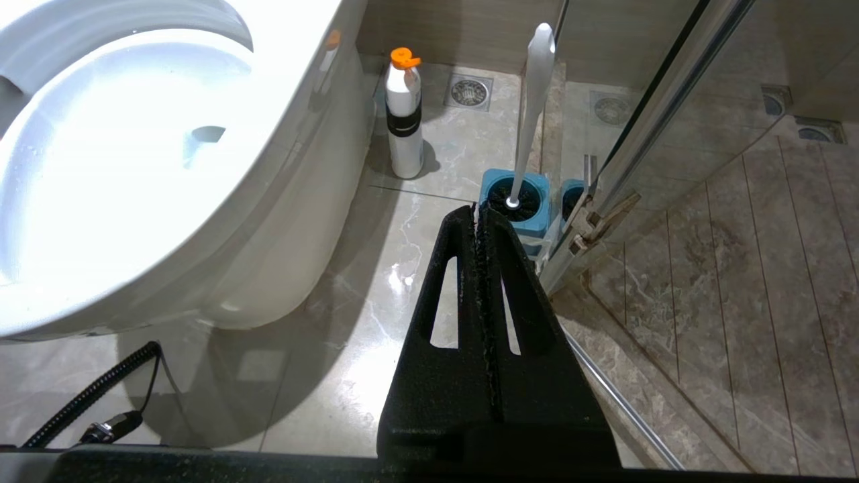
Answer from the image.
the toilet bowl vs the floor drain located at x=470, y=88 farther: the floor drain
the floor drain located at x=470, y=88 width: 96 mm
